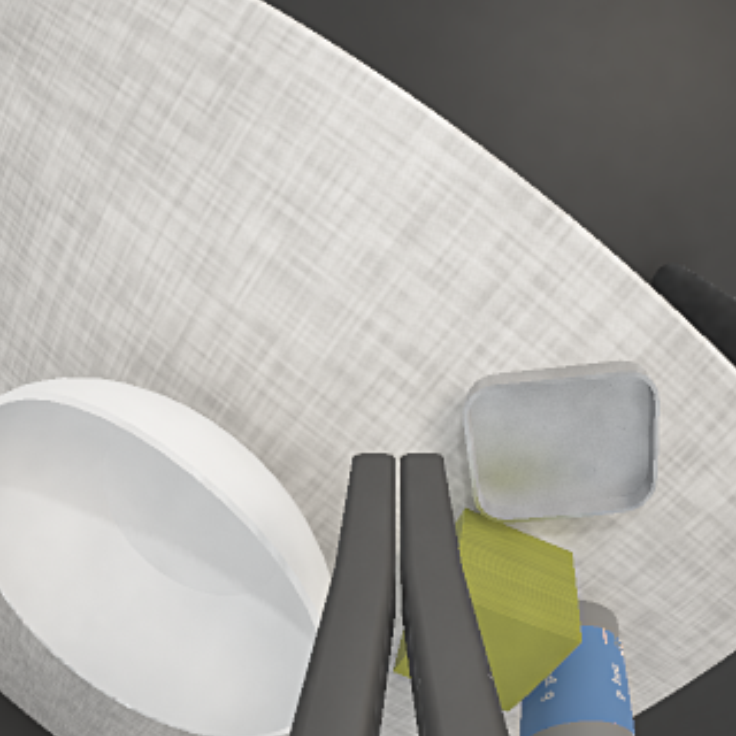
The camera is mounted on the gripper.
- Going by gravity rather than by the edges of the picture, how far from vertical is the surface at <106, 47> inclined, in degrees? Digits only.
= 90
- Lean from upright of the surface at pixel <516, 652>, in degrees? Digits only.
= 90
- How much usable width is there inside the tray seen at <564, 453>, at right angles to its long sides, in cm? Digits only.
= 5.2
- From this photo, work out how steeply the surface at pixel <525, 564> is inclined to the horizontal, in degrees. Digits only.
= 90
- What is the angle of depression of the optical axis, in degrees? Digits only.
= 65
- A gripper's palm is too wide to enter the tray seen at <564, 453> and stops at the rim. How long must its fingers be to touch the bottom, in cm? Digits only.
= 0.8
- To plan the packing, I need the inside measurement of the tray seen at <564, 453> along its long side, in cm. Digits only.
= 6.3
